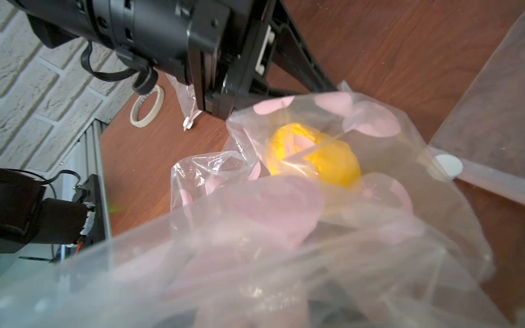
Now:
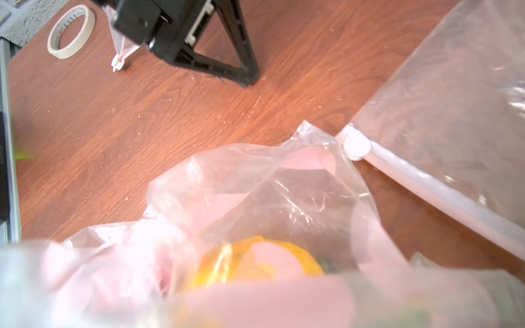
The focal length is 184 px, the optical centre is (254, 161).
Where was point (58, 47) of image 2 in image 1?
[137, 118]
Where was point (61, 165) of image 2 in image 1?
[147, 214]
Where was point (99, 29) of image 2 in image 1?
[168, 100]
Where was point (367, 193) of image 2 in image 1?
[473, 215]
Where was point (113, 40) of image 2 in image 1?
[181, 106]
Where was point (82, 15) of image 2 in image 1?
[154, 92]
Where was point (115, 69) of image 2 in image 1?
[185, 128]
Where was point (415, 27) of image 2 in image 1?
[476, 44]
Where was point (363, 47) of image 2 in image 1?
[421, 71]
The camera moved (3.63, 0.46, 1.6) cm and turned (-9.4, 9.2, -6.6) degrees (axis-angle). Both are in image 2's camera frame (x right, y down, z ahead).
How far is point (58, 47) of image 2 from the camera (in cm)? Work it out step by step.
Same point in image 1: (137, 118)
Lens distortion: small, but non-square pixels can throw off triangulation
Estimated depth ≈ 28.5 cm
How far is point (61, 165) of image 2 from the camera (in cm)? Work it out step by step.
Same point in image 1: (147, 214)
Lens distortion: small
Corrected for the turn = (147, 214) rotated by (9.4, -9.2, 6.6) degrees = (103, 171)
Shift in x = 103 - 61 = 42 px
Pixels from centre = 103 - 254 = -151 px
Depth = (focal length · move right - pixels from centre · move ahead) / shift = (184 · 3.63 - (-151) · 1.6) / 42 = (667.92 - (-241.6)) / 42 = 909.52 / 42 = 21.7 cm
